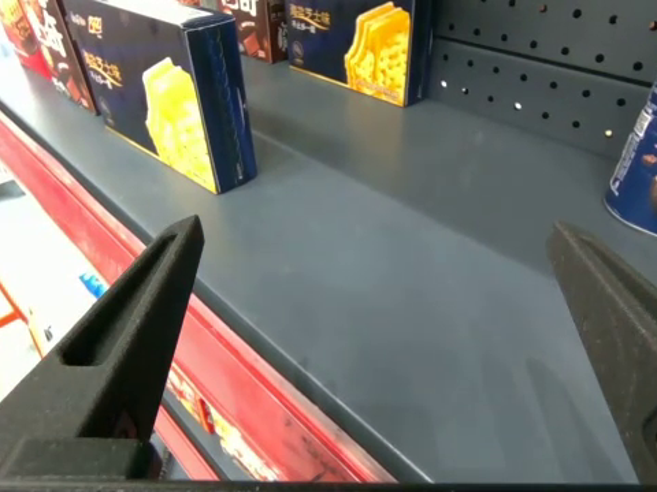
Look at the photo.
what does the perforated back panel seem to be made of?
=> It seems to be painted metal.
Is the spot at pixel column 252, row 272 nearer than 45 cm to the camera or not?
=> yep
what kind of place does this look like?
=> It looks like a store aisle with packaged snacks on display shelving.
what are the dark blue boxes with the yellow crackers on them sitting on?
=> They're sitting on the grey shelf.
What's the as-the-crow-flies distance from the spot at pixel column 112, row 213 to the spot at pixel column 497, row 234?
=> 25.1 cm
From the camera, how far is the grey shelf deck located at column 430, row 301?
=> 22.9 cm
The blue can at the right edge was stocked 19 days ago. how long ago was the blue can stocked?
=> 19 days ago
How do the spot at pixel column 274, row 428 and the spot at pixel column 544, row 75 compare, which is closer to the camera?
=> the spot at pixel column 274, row 428
